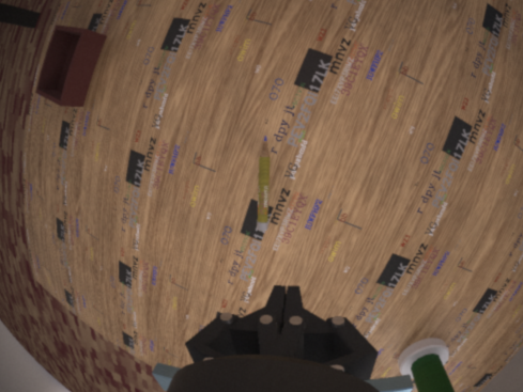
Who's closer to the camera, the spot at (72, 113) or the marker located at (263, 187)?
marker located at (263, 187)
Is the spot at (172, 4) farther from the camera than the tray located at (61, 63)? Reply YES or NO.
NO
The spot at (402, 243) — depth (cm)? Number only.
28.2
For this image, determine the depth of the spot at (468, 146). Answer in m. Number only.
0.235
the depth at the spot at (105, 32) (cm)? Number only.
30.4
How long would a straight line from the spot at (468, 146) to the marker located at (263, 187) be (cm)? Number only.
25.6
